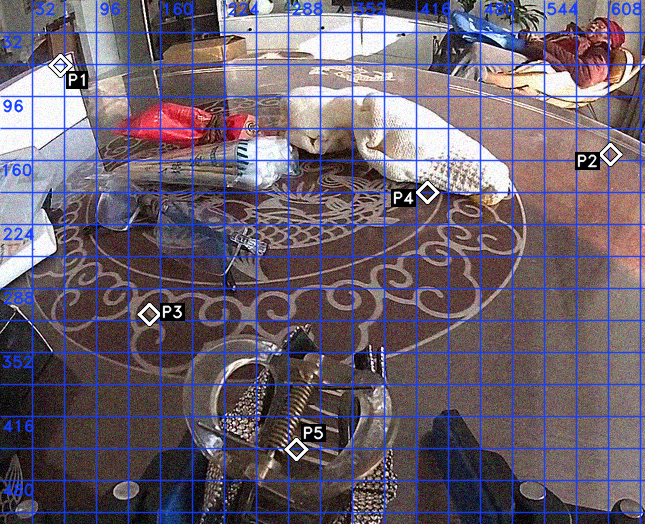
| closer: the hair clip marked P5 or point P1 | The hair clip marked P5. |
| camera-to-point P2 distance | 33.5 centimeters. |
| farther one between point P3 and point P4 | Point P4. |
